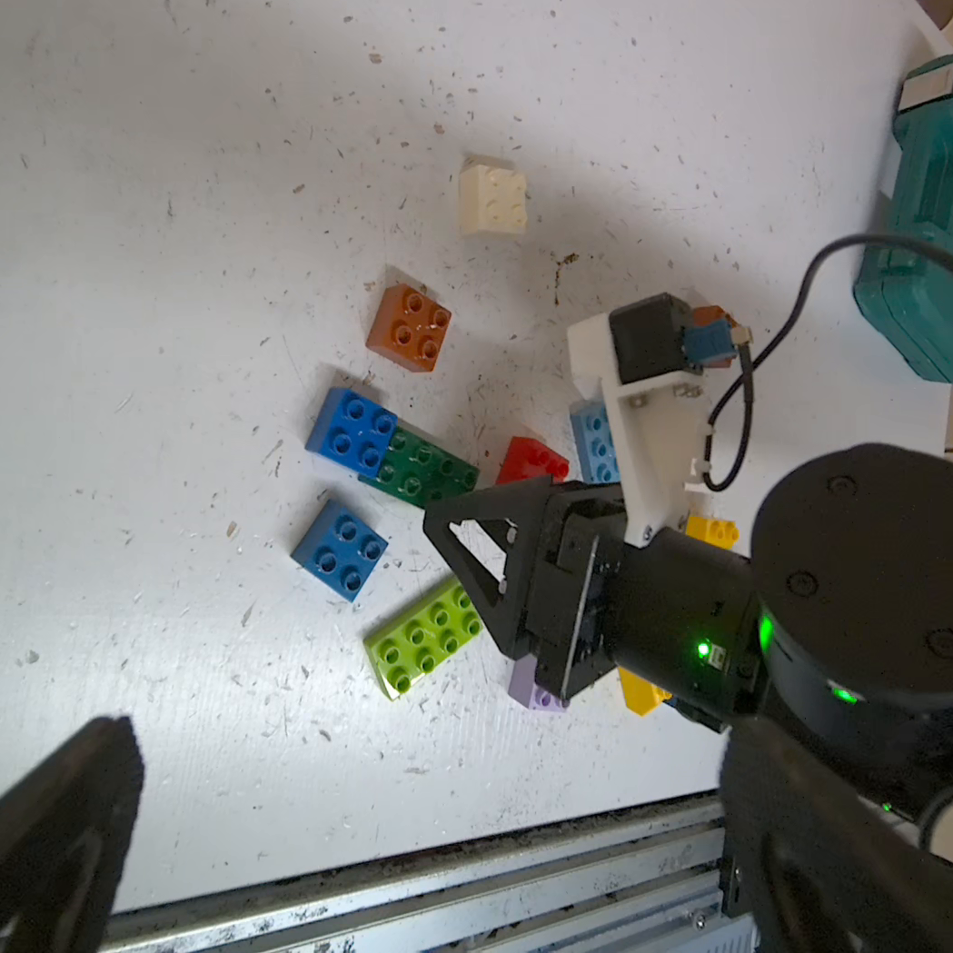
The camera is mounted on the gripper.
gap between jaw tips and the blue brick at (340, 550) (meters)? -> 0.199 m.
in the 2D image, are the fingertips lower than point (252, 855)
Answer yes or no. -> No.
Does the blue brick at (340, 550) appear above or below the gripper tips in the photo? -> Above.
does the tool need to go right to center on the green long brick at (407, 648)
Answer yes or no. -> No.
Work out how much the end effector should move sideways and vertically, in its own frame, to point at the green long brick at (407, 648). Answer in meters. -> Left by 0.012 m, then down by 0.157 m.
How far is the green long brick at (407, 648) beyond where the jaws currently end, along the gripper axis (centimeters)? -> 16.5 cm.
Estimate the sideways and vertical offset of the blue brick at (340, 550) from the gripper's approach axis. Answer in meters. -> Left by 0.043 m, then down by 0.099 m.
